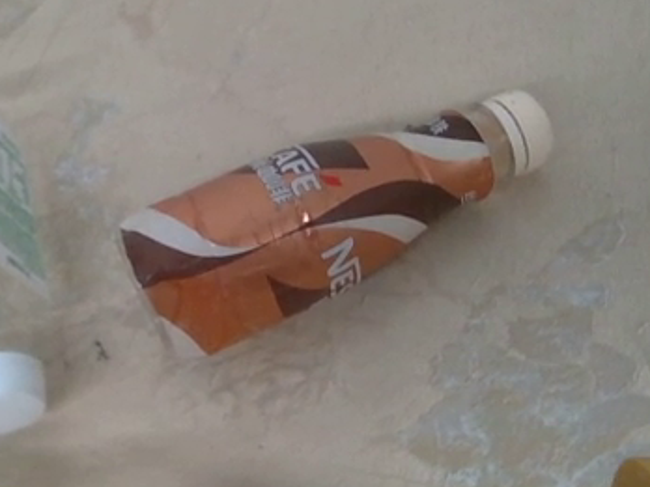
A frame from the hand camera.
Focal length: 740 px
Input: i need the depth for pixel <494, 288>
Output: It's roughly 288 mm from the lens.
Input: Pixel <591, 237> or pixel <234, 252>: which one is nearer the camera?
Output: pixel <234, 252>
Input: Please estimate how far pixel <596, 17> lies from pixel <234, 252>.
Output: 200 mm
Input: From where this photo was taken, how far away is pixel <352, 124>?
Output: I'd say 335 mm.
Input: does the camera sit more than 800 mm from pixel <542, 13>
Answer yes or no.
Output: no
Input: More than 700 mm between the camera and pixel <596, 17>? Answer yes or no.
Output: no
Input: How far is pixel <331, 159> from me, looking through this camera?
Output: Looks like 264 mm.
